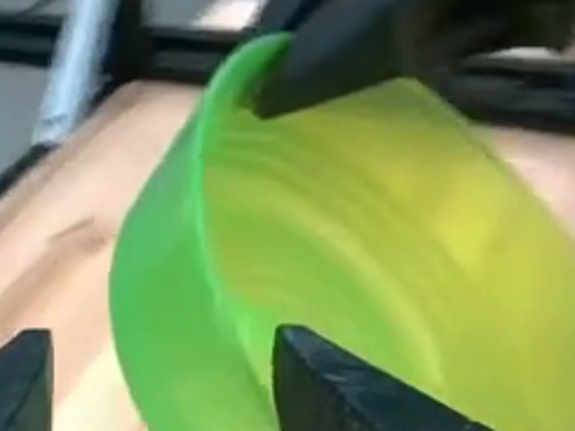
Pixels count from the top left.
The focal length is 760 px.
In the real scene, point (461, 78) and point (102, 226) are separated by 0.28 m, point to point.
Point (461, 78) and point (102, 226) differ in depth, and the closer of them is point (102, 226).
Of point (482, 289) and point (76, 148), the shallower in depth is point (482, 289).
